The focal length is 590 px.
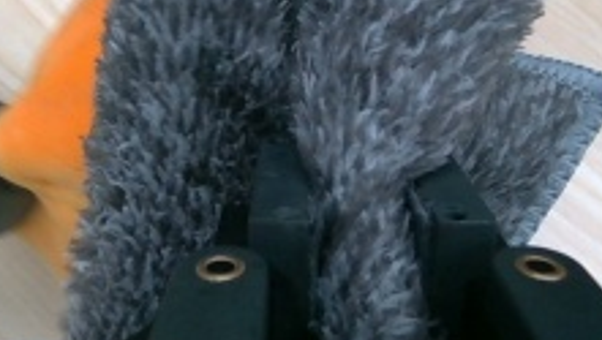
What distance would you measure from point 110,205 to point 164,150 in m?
0.014

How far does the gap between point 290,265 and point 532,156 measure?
0.210 ft

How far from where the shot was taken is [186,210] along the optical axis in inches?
3.75

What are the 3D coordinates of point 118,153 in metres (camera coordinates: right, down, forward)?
(-0.029, -0.003, 0.094)

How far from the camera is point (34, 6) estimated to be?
246mm

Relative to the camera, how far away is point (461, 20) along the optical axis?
82 millimetres

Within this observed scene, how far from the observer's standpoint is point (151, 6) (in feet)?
0.282

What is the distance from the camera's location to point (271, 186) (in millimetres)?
85

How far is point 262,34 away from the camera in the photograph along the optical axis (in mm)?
88

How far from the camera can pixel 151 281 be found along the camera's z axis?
0.323 feet

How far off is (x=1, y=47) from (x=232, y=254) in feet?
0.674

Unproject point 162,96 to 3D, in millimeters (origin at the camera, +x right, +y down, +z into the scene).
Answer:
(-21, -11, 90)

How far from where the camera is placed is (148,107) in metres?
0.091

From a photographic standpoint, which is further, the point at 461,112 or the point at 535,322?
the point at 461,112

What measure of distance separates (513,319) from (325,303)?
2.7 cm

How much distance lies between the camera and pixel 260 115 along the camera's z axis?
0.308ft

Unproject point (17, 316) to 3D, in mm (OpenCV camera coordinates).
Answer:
(-95, 49, 199)

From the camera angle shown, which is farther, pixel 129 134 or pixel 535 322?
pixel 129 134

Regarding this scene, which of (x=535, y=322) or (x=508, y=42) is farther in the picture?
(x=508, y=42)

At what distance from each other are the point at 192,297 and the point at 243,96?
0.036 m
